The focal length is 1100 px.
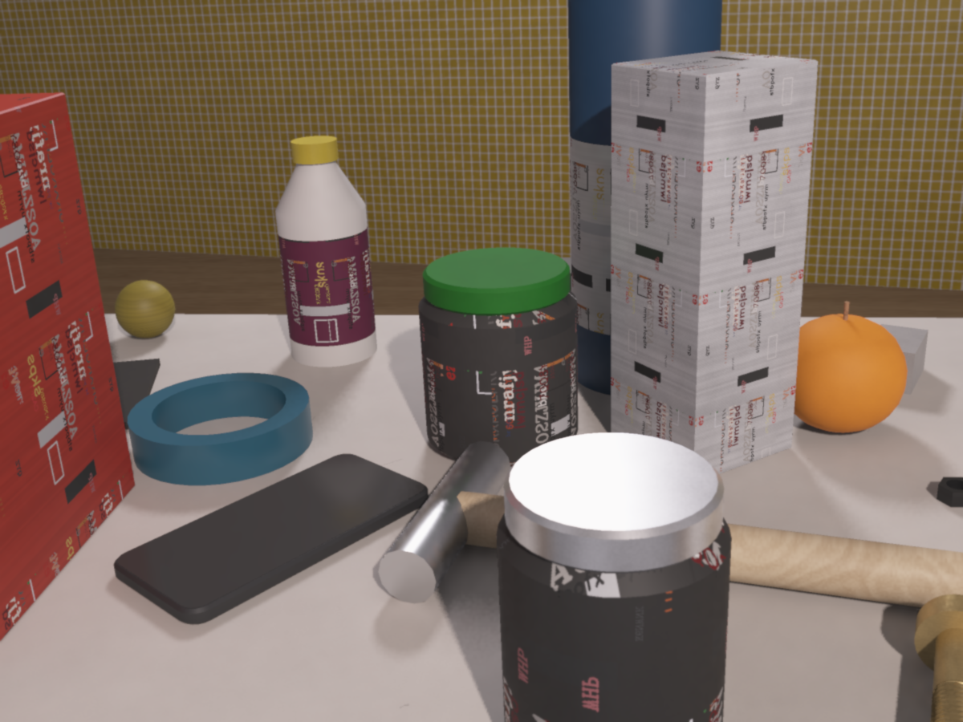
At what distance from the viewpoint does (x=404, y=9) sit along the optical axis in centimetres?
362.6

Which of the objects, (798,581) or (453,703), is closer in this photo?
(453,703)

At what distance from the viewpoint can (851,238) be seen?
3.469 metres

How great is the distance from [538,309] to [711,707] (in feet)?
0.840

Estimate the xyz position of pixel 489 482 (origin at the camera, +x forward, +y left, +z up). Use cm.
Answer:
(54.0, -0.4, -6.0)

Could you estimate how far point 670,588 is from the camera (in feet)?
1.077

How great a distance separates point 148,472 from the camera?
603mm

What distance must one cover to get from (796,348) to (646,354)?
8.0 centimetres

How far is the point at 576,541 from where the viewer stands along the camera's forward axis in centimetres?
32.6

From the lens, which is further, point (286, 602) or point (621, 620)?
point (286, 602)

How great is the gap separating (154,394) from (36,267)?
0.559 feet

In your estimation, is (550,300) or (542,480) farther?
(550,300)

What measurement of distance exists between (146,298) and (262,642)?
0.402 metres

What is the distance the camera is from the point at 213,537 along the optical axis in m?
0.524

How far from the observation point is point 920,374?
0.690 metres

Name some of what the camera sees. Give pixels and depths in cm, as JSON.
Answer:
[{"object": "box", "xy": [709, 249], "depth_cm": 52.6}]

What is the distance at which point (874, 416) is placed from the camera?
1.946 feet

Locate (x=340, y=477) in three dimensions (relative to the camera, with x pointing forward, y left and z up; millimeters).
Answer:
(576, 74, -61)
